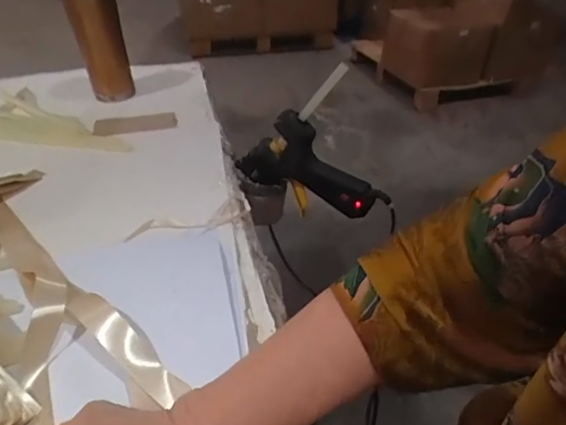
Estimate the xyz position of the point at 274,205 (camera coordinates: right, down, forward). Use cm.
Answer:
(-1.1, -0.9, 65.4)

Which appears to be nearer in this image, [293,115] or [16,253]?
[16,253]

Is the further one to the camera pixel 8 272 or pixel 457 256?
pixel 8 272

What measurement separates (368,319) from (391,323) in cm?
1.5

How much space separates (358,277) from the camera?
1.080 ft

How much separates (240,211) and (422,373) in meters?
0.28

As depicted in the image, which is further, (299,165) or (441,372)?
(299,165)

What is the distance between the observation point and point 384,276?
0.32 m

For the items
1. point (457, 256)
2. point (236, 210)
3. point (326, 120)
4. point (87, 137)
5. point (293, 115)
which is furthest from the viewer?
point (326, 120)

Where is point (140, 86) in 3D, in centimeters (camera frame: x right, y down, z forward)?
(-27.9, -24.6, 94.2)

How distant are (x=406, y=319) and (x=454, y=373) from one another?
55mm

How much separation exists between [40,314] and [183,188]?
250 millimetres

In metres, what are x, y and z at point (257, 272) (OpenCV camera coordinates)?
(-0.025, 0.058, 0.464)

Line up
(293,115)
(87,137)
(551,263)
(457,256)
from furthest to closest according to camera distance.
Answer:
(87,137) > (293,115) > (457,256) > (551,263)

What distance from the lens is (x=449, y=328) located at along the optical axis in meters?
0.31

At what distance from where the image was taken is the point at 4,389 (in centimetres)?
33.7

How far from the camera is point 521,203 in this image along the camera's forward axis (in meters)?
0.27

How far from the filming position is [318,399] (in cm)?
30.0

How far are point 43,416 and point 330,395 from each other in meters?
0.21

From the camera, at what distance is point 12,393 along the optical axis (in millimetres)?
342

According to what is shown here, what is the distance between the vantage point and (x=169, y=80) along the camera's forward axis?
936 mm

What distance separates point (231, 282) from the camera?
1.475ft

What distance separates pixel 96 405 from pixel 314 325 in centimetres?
14.6
